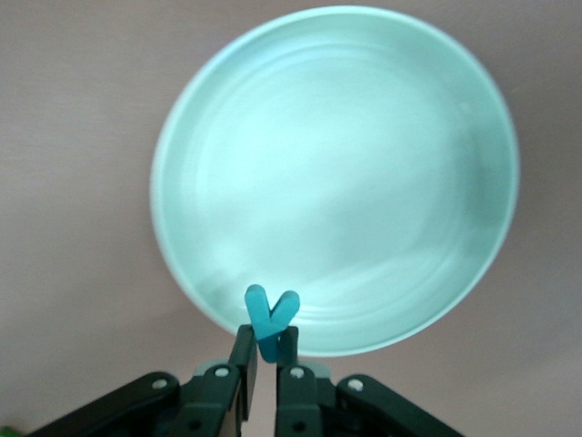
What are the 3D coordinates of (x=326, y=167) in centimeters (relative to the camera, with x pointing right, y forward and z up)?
(1.9, 20.5, 3.0)

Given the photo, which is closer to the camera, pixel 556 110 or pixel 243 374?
pixel 243 374

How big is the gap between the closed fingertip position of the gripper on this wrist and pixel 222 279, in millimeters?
66

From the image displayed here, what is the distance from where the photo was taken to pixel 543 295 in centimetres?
25.2

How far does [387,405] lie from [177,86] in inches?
7.00

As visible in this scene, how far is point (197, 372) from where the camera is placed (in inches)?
4.99

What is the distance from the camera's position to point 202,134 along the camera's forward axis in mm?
186

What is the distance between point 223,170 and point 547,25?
0.19 metres

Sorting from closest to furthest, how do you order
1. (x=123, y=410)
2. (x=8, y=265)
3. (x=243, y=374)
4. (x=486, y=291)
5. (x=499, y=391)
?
(x=123, y=410) < (x=243, y=374) < (x=8, y=265) < (x=486, y=291) < (x=499, y=391)

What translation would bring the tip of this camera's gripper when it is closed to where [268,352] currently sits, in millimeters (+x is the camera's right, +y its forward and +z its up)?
(0, -15, 3)

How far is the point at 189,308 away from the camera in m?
0.24

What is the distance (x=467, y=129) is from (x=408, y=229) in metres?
0.07

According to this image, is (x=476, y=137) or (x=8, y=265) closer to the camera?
(x=476, y=137)

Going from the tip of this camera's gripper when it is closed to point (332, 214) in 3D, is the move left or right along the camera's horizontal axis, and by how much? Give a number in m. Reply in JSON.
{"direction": "right", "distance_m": 0.035}

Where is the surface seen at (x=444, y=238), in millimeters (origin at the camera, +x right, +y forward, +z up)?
(95, 222, -12)

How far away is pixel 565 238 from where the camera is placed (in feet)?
0.77

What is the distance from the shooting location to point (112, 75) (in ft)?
0.61

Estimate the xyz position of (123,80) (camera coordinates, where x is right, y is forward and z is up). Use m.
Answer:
(-0.091, 0.187, 0.075)

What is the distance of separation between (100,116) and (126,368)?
0.583ft

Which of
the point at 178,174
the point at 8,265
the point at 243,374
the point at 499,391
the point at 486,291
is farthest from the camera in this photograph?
the point at 499,391

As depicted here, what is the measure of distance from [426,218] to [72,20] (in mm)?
222

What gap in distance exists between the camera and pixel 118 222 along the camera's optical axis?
215 mm

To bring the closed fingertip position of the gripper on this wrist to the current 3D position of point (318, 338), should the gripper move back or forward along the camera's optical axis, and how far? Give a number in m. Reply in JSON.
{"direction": "forward", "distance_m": 0.068}

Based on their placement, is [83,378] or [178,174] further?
[83,378]

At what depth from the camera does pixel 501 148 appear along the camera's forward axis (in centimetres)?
18.9

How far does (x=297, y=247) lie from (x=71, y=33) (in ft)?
0.55

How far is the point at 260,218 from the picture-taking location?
0.21 meters
